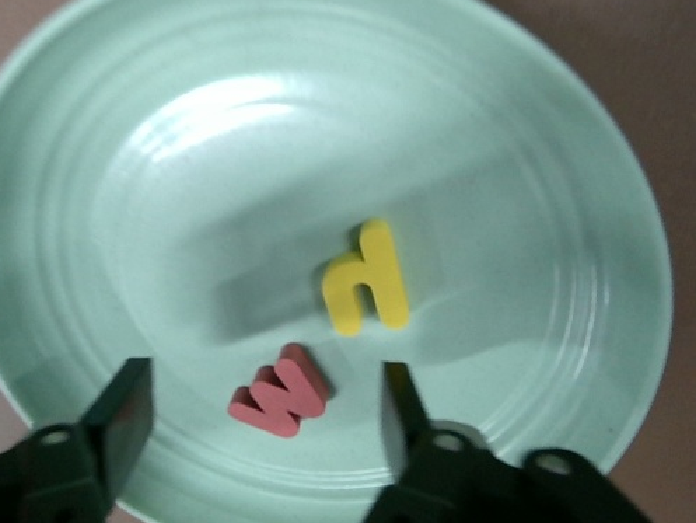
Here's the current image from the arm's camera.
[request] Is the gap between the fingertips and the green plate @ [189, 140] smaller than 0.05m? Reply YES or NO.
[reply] NO.
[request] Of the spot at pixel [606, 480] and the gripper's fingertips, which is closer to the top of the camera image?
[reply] The gripper's fingertips.
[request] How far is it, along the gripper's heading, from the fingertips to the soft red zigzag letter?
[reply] 0.015m.
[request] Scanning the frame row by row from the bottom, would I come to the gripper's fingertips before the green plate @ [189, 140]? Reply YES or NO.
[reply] YES.
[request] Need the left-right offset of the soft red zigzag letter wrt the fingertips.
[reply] Right: 0.006m.
